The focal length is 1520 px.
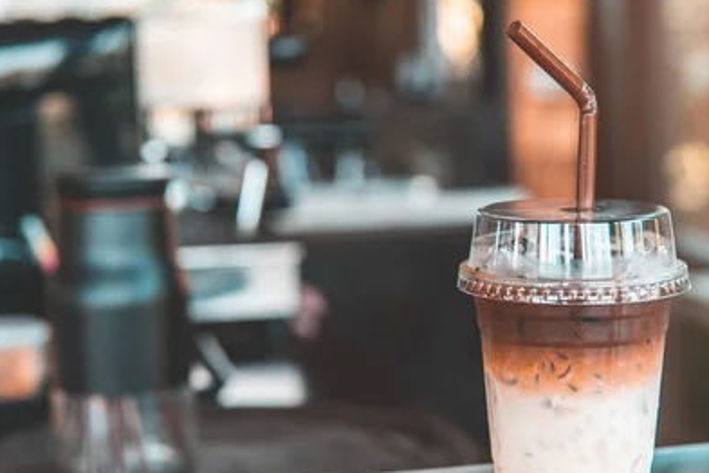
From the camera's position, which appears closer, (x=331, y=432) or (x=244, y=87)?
(x=331, y=432)

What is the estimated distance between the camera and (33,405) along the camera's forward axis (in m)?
1.57

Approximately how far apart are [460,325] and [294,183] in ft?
4.14

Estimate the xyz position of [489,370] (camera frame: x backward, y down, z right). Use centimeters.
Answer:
(-88, 8, 8)

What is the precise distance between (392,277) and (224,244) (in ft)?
5.21

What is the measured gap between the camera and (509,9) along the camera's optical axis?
22.5 feet

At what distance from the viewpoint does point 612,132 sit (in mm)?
5197

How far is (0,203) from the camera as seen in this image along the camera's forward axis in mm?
2010

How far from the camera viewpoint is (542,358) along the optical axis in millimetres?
840

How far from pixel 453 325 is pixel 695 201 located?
3.44 feet

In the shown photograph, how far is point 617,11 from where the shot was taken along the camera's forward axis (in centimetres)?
513

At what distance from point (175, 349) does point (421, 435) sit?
24 cm

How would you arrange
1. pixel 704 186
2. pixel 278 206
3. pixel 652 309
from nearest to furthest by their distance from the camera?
pixel 652 309 < pixel 278 206 < pixel 704 186

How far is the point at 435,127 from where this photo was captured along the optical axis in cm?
694

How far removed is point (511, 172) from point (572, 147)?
1.07 feet

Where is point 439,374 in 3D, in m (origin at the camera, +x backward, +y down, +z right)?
(-4.12, 0.37, 0.23)

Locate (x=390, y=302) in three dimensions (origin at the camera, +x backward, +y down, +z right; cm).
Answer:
(-408, 18, 10)

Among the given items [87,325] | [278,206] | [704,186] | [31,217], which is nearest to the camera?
[87,325]

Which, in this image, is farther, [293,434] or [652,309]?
[293,434]

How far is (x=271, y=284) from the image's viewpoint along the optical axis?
7.66ft

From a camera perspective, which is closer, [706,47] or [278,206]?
[278,206]

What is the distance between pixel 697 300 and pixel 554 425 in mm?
2995

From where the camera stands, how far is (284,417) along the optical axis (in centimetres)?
143
